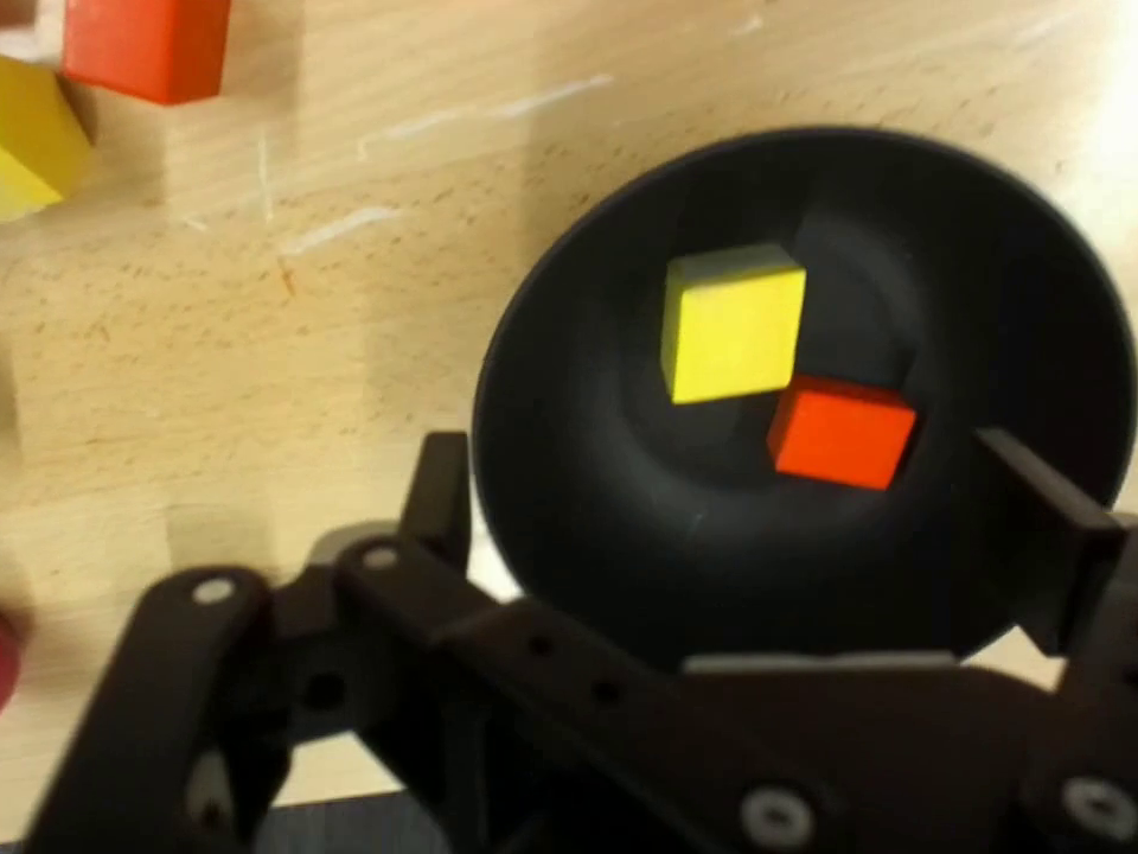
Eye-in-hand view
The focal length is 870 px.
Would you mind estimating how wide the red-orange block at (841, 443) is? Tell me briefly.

42 millimeters, roughly.

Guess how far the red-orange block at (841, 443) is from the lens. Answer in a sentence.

It's 272 millimeters away.

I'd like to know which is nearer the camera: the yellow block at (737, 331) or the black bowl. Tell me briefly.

Closer: the yellow block

